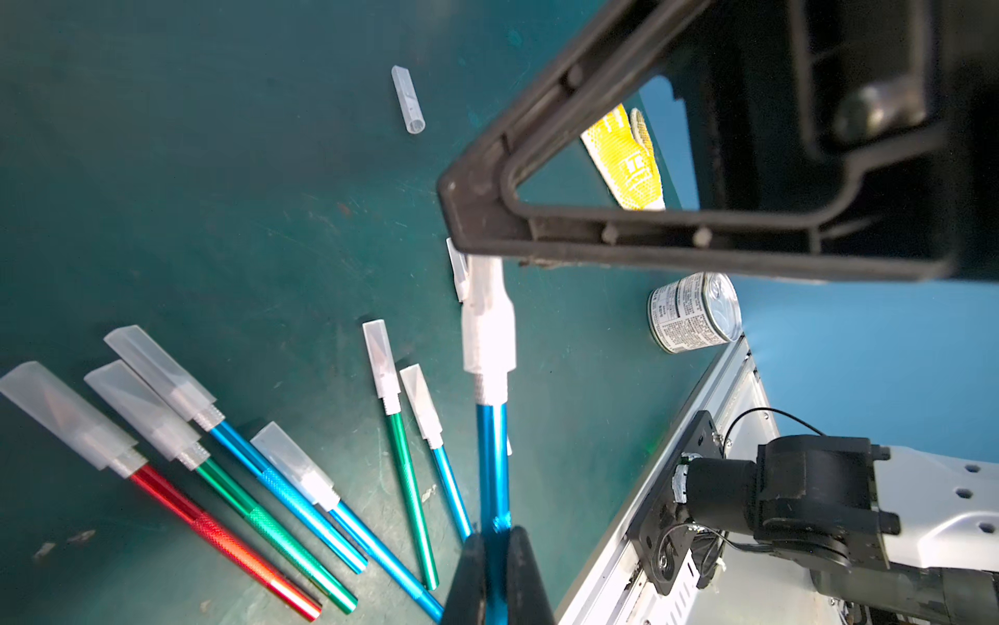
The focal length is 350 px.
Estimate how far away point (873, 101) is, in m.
0.05
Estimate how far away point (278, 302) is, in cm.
17.0
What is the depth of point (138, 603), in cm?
12.8
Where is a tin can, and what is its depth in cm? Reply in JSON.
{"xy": [695, 317], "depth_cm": 34.3}
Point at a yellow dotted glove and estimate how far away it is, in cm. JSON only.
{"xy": [619, 141], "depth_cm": 37.4}
